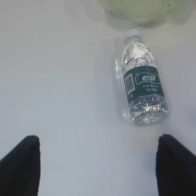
Query: What's the camera's distance to point (65, 165)?
Result: about 43.6 cm
Query: Is the gap between the camera and point (135, 98) smaller than 30 cm?
Result: no
Query: the depth at point (176, 183)?
Result: about 9.8 cm
Query: 61 cm: is point (65, 194) farther than that from the camera?
Result: no
Query: Range to point (11, 20)?
Result: about 57.5 cm
Query: Estimate how far from the lens point (119, 189) is.
Result: about 41.9 cm
